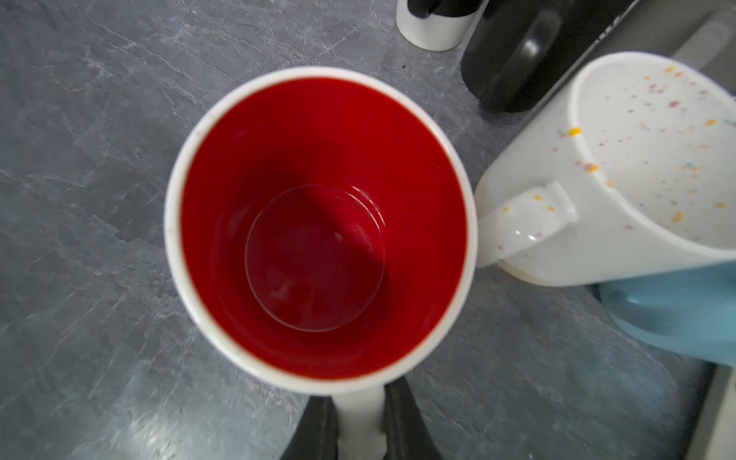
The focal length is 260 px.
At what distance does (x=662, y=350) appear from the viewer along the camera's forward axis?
0.564 ft

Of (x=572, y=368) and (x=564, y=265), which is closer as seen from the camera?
(x=564, y=265)

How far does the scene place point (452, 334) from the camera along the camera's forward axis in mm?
161

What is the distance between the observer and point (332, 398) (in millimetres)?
71

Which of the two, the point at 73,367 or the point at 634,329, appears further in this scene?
the point at 634,329

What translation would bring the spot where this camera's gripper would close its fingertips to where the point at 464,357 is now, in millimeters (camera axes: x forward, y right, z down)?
(64, 66, 24)

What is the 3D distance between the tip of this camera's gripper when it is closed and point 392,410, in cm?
3.2

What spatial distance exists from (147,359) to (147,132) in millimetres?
143

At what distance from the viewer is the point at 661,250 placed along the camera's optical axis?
9.1 cm

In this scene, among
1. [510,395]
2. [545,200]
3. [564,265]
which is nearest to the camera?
[545,200]

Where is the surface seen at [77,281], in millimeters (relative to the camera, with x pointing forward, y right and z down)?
(149, -164, 29)

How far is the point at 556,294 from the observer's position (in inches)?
6.96

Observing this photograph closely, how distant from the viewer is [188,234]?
65mm

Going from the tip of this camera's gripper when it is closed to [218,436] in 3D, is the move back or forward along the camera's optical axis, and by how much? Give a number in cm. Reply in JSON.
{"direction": "forward", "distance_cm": 3.9}

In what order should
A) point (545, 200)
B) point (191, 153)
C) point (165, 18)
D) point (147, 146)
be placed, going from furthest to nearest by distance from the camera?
point (165, 18) → point (147, 146) → point (545, 200) → point (191, 153)

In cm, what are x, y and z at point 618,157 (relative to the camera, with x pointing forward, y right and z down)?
(15.0, 15.1, -3.9)

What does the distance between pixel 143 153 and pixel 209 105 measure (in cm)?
5.5

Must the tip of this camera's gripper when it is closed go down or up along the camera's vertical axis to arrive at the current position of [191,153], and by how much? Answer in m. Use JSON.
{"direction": "up", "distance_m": 0.068}

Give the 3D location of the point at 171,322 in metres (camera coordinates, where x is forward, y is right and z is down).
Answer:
(0.148, -0.108, 0.050)

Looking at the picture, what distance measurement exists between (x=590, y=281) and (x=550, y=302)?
0.05 metres

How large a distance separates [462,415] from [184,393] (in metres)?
0.15

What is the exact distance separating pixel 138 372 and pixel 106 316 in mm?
36

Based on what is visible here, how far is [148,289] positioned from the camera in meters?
0.15

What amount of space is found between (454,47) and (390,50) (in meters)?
0.06

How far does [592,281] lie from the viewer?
0.428 feet

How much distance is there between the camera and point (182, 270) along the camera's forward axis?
58 millimetres

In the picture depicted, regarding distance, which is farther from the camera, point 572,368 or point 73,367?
point 572,368
